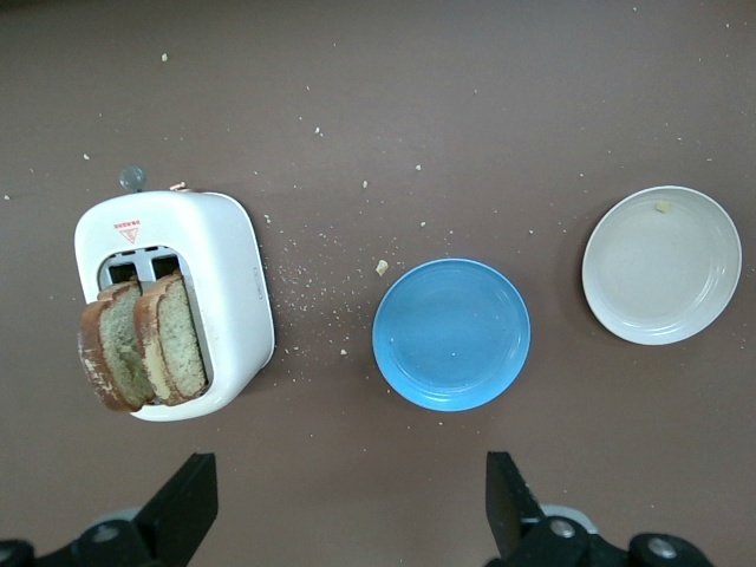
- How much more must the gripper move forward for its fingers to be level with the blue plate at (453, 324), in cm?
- For the fingertips to be even with the blue plate at (453, 324), the arm must advance 42.7 cm.
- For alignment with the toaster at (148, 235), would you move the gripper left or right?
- To bring the tool in line with the toaster at (148, 235), nudge it left.
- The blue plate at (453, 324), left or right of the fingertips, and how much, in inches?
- In the left-right direction, the blue plate at (453, 324) is displaced from the claw by 4.0 in to the right.
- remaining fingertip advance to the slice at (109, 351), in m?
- The along-axis distance from the fingertips to the slice at (109, 351) works out to 0.208 m.
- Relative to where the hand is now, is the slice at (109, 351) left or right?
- Compared with the jaws, the slice at (109, 351) is off to the left.
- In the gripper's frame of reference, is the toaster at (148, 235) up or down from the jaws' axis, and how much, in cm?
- The up/down move of the end effector in its own frame that lines it up with the toaster at (148, 235) is 8.8 cm up.
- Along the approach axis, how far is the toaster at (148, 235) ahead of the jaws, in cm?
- Depth-wise, along the approach, the toaster at (148, 235) lies in front of the fingers by 26.2 cm.
